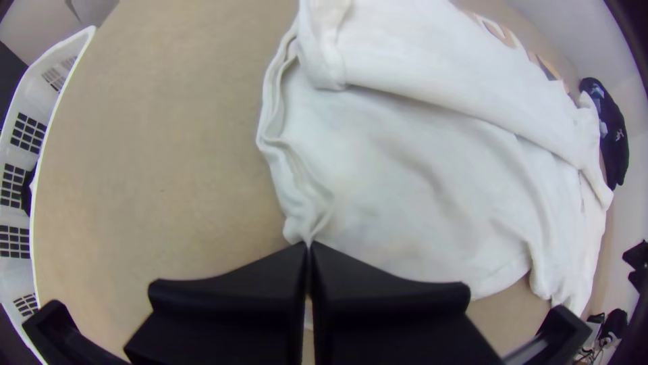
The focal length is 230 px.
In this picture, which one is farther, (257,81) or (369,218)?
(257,81)

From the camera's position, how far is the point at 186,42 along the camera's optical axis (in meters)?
0.152

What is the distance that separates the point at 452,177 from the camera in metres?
0.127

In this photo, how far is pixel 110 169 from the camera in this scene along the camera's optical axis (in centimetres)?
13.1

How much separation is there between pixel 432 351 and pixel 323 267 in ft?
0.139

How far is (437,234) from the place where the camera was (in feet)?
0.415

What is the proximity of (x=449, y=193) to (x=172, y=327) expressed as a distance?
5.88 inches

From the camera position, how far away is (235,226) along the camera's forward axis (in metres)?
0.131

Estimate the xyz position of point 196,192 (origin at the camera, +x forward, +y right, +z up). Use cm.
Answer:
(13.3, -6.8, -0.4)

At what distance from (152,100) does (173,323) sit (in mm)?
169

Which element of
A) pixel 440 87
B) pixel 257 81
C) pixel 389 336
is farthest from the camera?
pixel 257 81

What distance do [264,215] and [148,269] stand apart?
9.0 centimetres

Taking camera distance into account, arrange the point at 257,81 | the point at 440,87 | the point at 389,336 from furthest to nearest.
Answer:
the point at 257,81
the point at 440,87
the point at 389,336

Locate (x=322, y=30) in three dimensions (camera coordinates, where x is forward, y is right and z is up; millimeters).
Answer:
(121, 10, 97)

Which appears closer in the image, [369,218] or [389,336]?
[389,336]

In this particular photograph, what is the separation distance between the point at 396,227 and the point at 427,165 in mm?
42

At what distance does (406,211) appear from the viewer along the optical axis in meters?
0.127

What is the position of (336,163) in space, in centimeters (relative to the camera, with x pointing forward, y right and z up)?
(12.9, 1.6, 1.3)

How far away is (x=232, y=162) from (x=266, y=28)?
11.7 centimetres

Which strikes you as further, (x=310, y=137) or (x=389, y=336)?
(x=310, y=137)

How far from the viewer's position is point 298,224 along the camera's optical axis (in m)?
0.124

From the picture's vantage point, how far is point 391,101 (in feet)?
0.428

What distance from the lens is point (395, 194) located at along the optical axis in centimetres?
12.8
